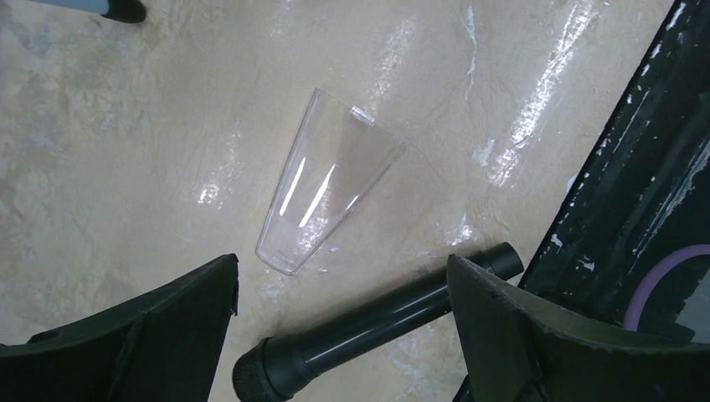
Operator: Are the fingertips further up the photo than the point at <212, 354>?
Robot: Yes
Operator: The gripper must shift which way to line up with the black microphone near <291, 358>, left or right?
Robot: Left
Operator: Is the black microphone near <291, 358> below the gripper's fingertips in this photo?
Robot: Yes
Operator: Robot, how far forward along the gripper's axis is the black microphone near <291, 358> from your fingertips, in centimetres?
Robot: 1.2 cm
